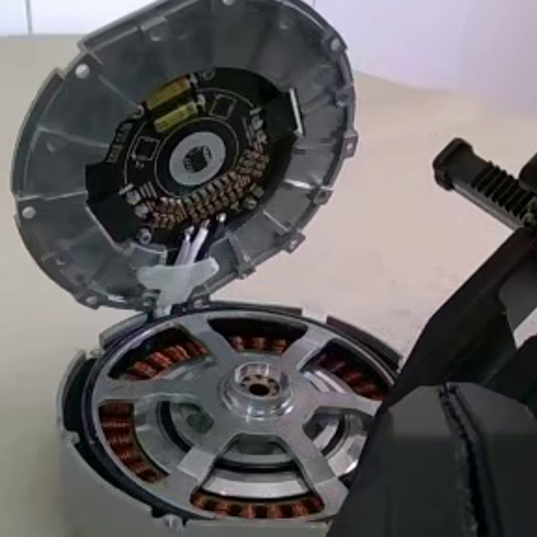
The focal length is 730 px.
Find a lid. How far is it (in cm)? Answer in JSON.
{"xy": [176, 157], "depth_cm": 16.9}
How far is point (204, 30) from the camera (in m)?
0.147
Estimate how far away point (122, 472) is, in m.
0.159
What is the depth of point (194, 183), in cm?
17.8
